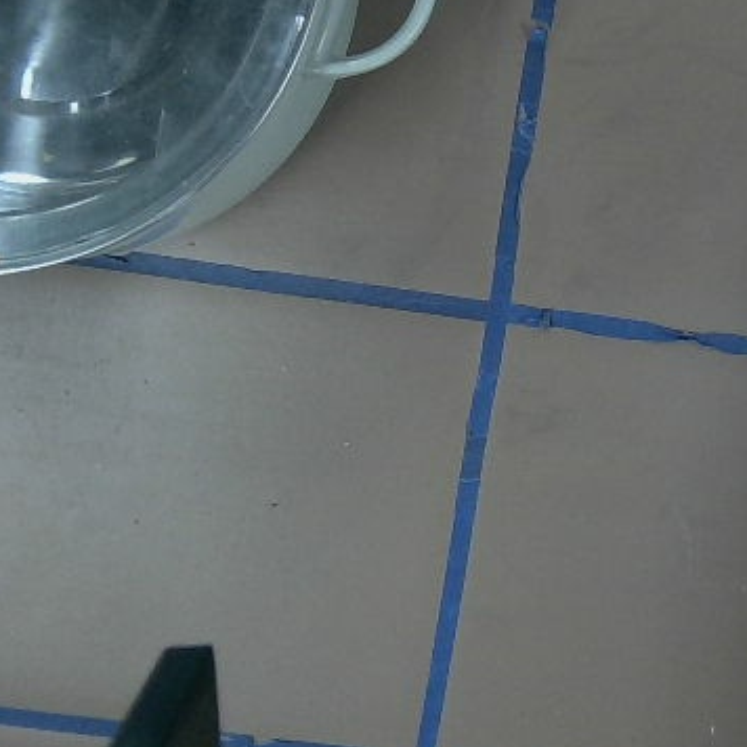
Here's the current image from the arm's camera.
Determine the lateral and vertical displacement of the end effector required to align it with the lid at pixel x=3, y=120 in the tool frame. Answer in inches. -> 6.9 inches left / 4.3 inches up.
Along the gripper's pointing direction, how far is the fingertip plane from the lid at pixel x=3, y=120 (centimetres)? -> 21.5 centimetres.
